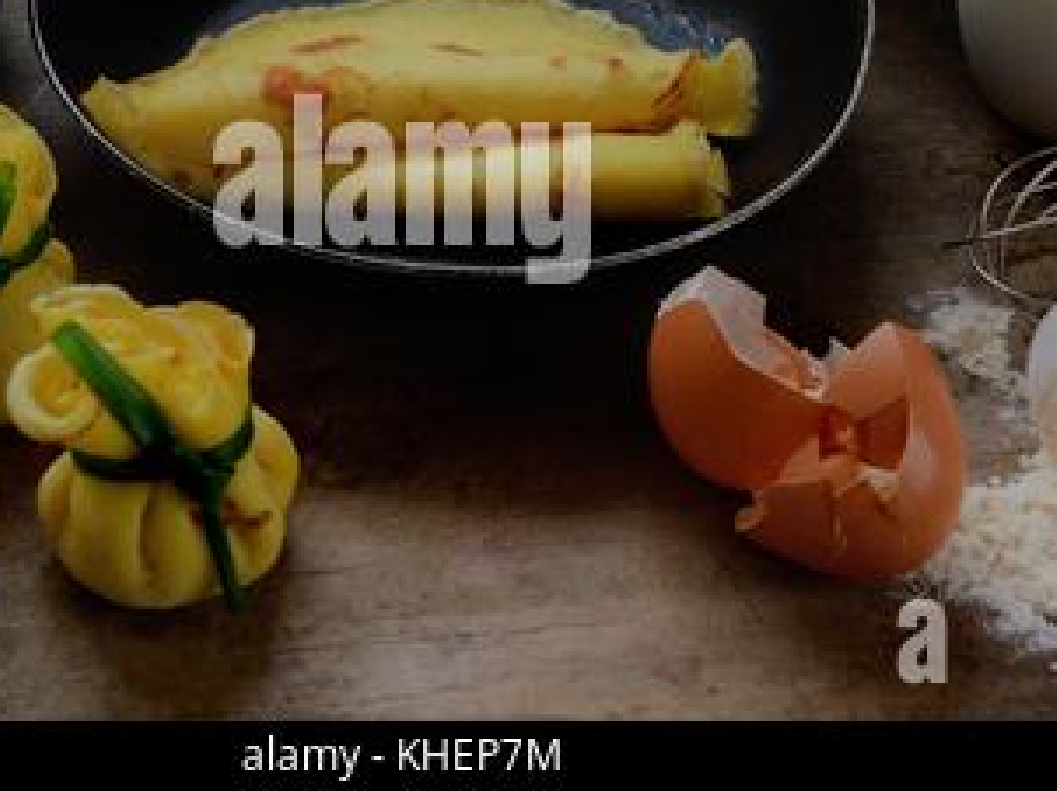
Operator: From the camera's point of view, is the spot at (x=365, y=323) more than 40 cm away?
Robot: Yes.
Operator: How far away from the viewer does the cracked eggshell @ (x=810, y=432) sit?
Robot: 84 cm.
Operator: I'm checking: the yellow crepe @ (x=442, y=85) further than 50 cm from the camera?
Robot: Yes.
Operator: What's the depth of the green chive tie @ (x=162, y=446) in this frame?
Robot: 81 cm.
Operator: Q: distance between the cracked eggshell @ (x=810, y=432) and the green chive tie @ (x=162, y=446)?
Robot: 15 cm.
